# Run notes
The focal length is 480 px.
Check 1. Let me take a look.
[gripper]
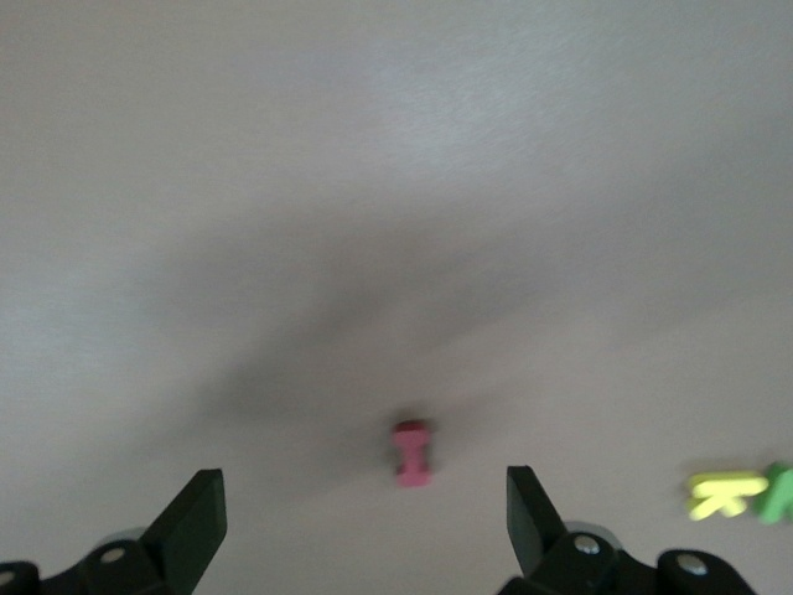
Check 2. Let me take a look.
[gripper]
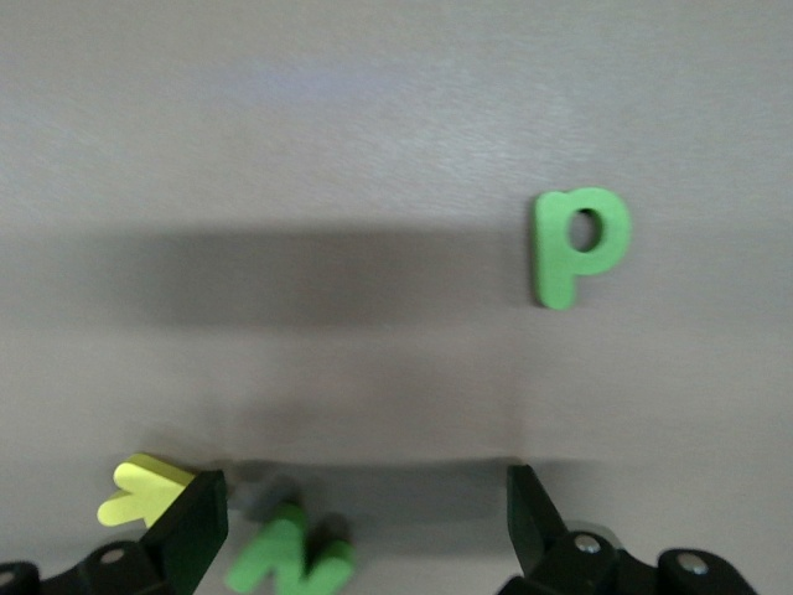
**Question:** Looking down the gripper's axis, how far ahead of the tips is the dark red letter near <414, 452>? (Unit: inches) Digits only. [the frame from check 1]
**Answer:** 2.5

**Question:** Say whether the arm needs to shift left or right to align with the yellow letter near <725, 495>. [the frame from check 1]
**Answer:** right

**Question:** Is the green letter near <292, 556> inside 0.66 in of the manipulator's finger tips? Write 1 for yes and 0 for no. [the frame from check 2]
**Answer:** 0

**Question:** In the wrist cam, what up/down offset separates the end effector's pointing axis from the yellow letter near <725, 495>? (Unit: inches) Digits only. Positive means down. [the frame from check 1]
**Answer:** +1.9

